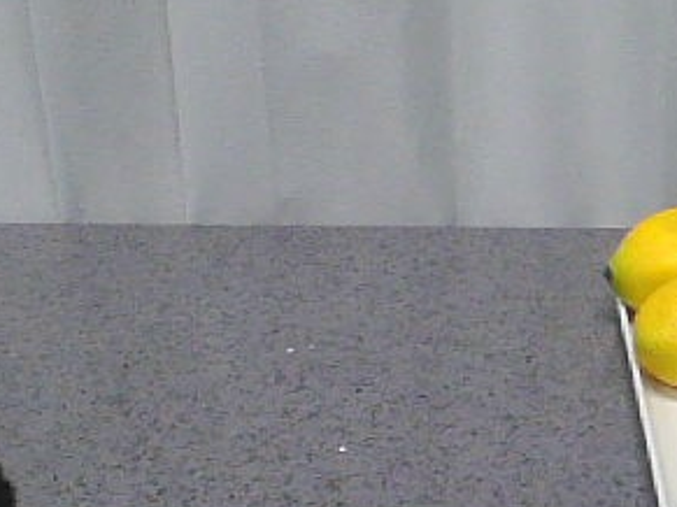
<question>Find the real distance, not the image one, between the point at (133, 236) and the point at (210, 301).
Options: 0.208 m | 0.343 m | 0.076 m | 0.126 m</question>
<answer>0.126 m</answer>
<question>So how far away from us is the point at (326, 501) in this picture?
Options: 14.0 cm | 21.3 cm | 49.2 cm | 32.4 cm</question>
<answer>49.2 cm</answer>
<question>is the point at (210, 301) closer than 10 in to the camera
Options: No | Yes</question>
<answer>No</answer>
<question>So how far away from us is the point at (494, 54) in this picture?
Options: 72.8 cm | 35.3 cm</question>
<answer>72.8 cm</answer>
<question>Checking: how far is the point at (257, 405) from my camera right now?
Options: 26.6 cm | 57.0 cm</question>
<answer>57.0 cm</answer>
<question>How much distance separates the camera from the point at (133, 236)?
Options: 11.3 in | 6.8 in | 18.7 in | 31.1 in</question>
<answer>31.1 in</answer>
